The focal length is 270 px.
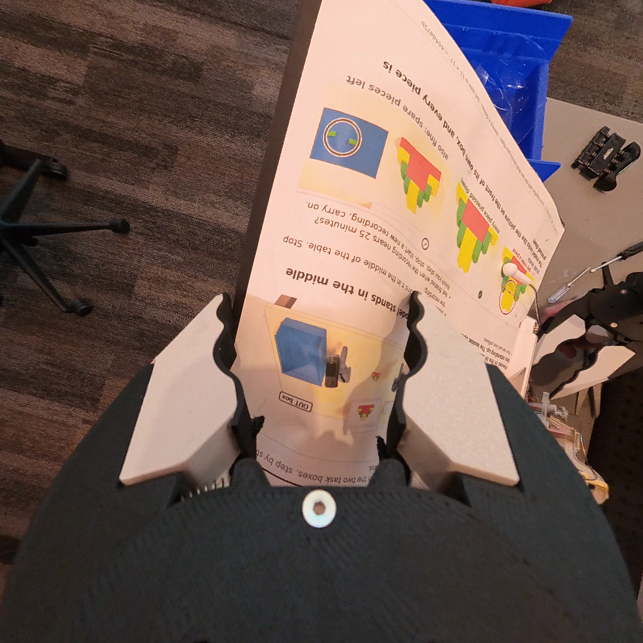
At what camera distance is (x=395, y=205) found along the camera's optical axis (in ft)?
0.406

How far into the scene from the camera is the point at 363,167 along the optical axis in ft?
0.373

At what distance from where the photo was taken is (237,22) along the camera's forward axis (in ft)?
4.129

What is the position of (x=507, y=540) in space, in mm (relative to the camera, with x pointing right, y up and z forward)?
(32, -38, 46)

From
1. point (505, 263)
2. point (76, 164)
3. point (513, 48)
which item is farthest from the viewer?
point (76, 164)

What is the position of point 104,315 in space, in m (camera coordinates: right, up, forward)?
(-0.952, 0.027, 1.182)

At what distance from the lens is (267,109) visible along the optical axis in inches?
49.07

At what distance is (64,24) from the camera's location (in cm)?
123.5

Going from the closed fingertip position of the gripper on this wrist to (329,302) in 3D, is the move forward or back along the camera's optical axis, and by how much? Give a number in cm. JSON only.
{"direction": "back", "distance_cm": 3.7}

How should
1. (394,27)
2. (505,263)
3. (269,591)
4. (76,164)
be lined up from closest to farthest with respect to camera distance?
(269,591) → (394,27) → (505,263) → (76,164)

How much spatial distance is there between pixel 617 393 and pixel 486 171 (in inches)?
19.84

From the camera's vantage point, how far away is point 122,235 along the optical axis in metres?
1.202

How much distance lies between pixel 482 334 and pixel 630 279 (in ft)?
1.480

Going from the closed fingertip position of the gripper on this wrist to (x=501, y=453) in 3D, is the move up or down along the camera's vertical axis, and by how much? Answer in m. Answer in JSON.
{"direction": "down", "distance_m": 0.046}

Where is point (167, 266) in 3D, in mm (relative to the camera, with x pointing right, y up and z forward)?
(-685, 247, 1201)

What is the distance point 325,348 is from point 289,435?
43 mm

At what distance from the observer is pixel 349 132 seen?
0.361 ft

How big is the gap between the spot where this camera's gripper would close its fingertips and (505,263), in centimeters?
15.8

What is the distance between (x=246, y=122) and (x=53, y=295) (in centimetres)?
109.8

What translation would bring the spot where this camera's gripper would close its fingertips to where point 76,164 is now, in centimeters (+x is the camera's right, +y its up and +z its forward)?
(-109.9, 69.0, 105.9)

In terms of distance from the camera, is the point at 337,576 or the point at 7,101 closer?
the point at 337,576

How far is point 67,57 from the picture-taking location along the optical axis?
1.230 m

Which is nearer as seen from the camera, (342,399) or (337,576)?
(337,576)

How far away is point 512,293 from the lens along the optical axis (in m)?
0.227

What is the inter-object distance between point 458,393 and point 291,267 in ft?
0.247

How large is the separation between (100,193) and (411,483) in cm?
164.1
